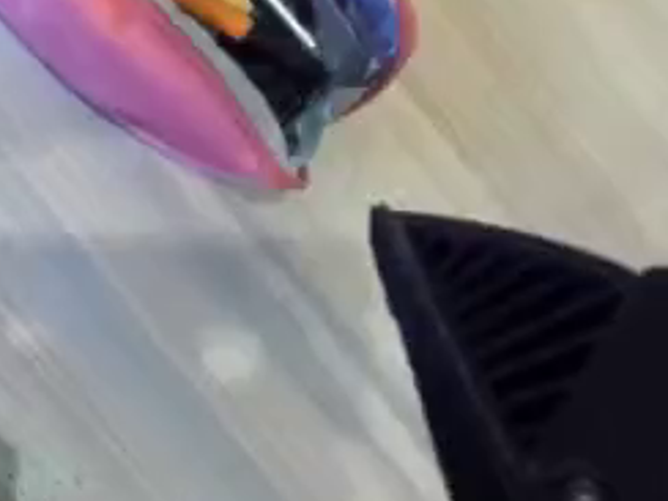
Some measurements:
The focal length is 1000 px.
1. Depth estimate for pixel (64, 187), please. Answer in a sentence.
In this image, the depth of pixel (64, 187) is roughly 38.6 cm.
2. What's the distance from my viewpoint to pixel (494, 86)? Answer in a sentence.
In this image, the depth of pixel (494, 86) is roughly 43.6 cm.
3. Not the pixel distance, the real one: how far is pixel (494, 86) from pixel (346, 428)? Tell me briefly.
Pixel (494, 86) and pixel (346, 428) sit about 15.5 cm from each other.
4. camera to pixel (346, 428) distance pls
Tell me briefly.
Pixel (346, 428) is at a depth of 43.2 cm.
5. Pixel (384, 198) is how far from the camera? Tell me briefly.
The camera's distance to pixel (384, 198) comes out to 42.7 cm.
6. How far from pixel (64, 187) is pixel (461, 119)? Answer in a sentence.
The segment joining pixel (461, 119) and pixel (64, 187) has a length of 16.8 cm.
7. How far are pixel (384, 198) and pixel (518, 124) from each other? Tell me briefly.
Going straight from pixel (384, 198) to pixel (518, 124) covers 6.6 cm.
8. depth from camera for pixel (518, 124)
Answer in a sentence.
Seen from the camera, pixel (518, 124) lies at a depth of 44.1 cm.
